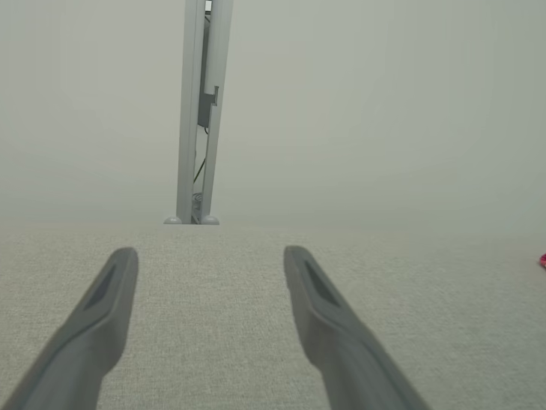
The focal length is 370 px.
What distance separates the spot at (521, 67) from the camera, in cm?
It's 80.6 centimetres away.
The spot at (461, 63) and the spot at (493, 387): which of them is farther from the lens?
The spot at (461, 63), I'd say.
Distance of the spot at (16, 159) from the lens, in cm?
The depth is 60.2 centimetres.
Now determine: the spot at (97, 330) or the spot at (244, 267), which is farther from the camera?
The spot at (244, 267) is the farther one.
